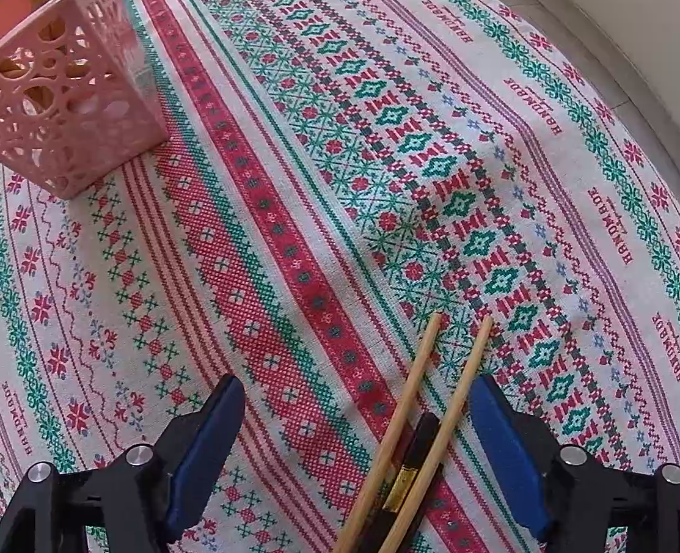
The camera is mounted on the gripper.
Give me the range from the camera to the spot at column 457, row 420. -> 132 millimetres
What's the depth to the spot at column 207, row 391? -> 135 millimetres
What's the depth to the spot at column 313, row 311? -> 140 millimetres
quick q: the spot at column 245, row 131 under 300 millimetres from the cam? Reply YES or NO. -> YES
